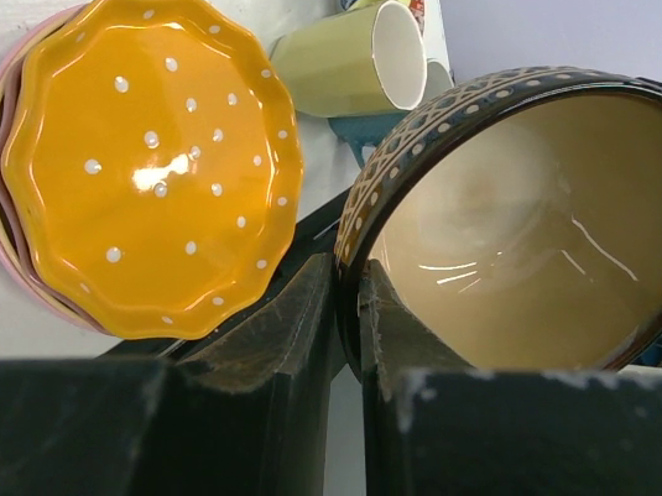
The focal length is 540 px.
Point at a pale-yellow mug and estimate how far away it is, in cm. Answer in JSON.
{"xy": [349, 59], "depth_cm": 38.5}
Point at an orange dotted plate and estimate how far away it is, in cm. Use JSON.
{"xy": [152, 167], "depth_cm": 30.0}
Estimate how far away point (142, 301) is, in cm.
29.5
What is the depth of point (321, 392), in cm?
9.3
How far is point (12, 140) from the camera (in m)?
0.226
